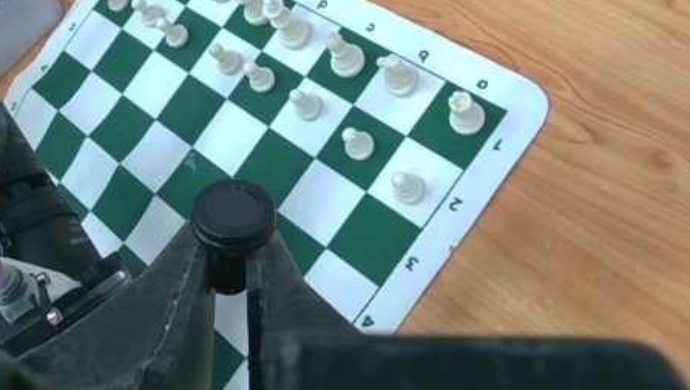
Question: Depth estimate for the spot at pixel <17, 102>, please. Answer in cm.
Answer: About 46 cm from the camera.

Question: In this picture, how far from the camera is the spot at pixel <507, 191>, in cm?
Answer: The depth is 34 cm.

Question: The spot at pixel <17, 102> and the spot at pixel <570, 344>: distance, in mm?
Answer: I'd say 501 mm.

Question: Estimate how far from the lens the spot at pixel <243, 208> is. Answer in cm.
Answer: Approximately 12 cm.

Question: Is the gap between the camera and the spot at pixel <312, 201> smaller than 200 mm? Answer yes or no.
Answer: No.

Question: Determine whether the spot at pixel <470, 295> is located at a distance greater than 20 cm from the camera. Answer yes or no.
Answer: Yes.

